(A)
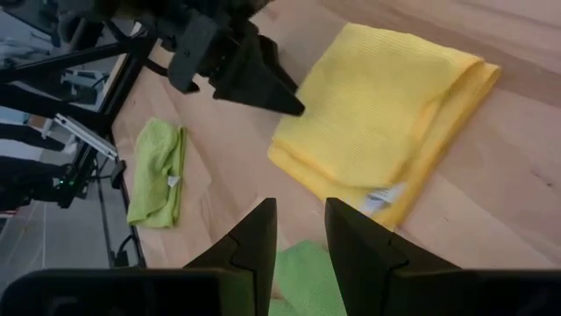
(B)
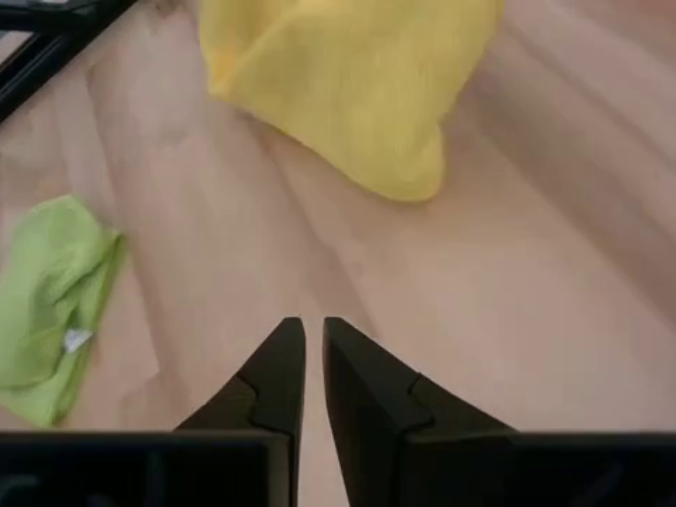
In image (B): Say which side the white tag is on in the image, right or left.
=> left
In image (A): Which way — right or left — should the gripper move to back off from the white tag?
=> right
